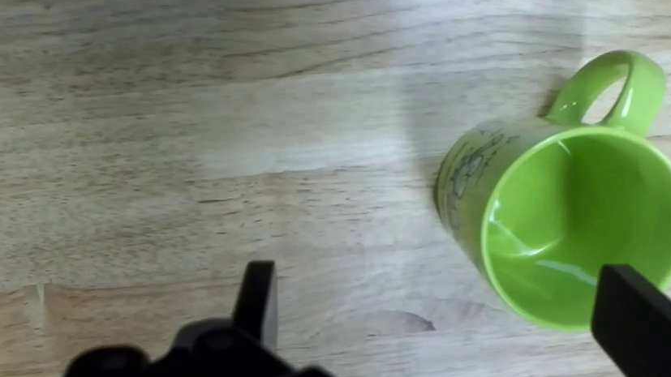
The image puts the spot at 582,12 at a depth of 31.7 centimetres.
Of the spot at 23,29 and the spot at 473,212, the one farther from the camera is the spot at 23,29.
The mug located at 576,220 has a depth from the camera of 32.3 centimetres.
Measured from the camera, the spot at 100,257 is 33.6 centimetres away.
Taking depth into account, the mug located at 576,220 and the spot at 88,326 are 28.2 centimetres apart.
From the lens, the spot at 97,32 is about 31.4 centimetres away.
